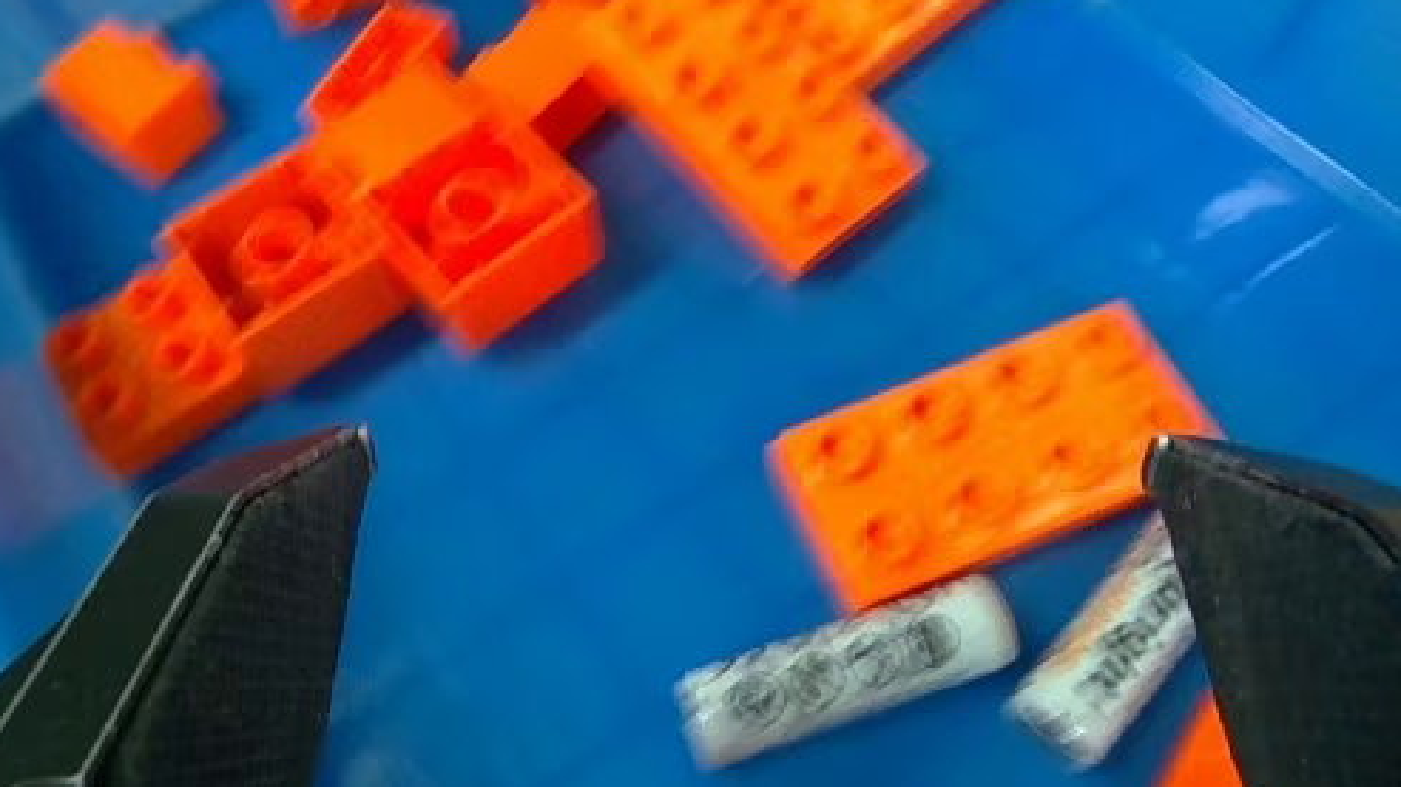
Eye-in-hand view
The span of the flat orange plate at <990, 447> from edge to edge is 3 centimetres.
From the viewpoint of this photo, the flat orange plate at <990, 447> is 17 centimetres away.
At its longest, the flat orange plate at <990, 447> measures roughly 6 centimetres.
